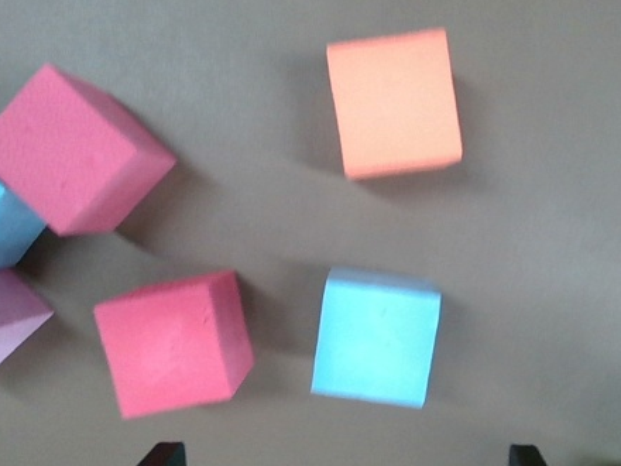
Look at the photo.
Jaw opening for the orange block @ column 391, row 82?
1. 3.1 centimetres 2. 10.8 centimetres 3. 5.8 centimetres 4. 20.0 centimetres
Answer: 3
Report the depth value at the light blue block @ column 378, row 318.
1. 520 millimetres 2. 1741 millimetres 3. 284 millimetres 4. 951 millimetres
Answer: 3
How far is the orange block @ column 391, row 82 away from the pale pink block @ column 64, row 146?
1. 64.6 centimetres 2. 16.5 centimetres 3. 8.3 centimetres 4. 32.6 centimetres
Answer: 2
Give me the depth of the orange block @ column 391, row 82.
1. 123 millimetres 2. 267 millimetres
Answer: 2
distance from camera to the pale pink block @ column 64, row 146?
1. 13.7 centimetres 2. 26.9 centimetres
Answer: 2
